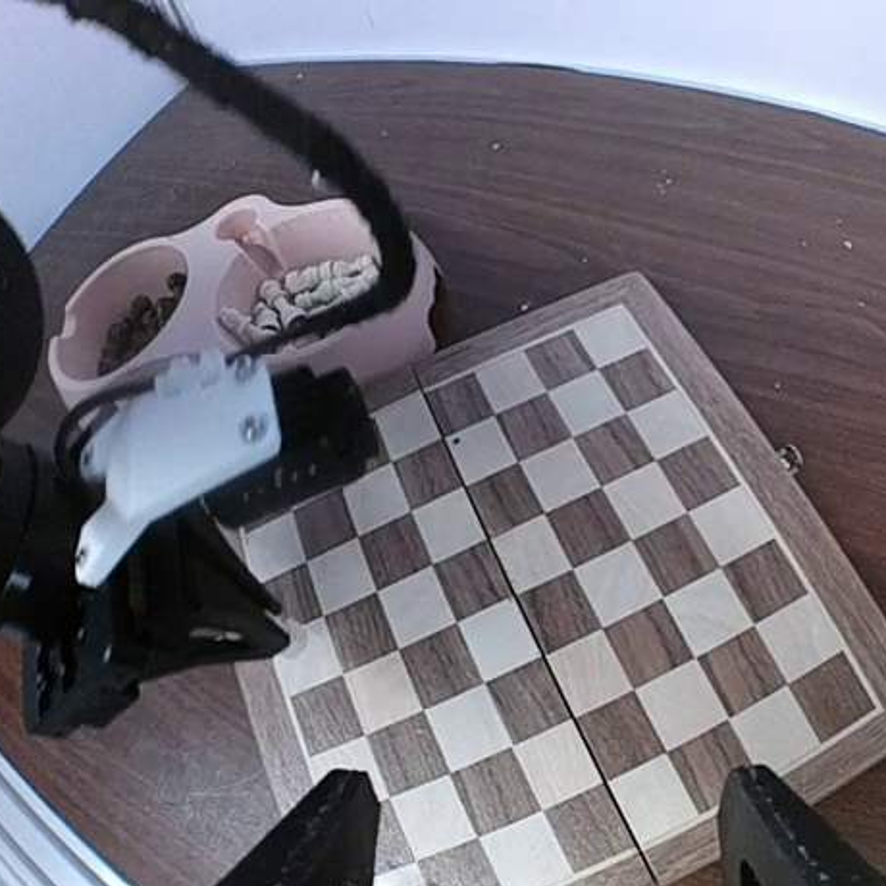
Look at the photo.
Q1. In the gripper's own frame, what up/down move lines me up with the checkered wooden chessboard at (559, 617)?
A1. down by 0.091m

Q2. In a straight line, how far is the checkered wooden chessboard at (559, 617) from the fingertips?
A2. roughly 0.191m

